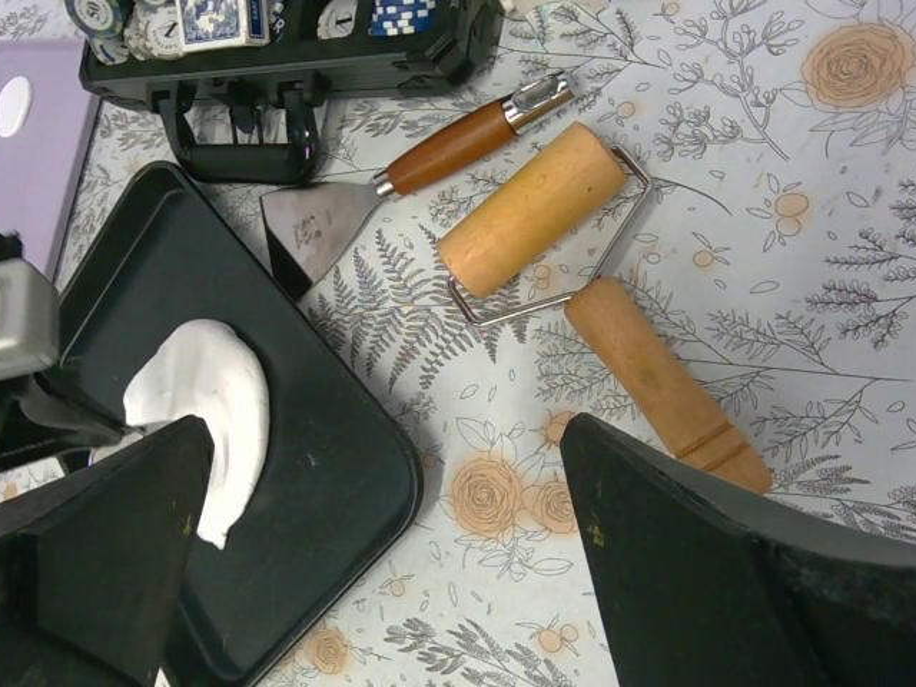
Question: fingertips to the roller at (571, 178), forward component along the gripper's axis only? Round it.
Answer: approx. 17 cm

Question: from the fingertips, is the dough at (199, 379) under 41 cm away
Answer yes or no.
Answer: yes

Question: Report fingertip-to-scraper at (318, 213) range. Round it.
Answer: approx. 29 cm

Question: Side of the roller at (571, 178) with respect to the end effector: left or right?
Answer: right

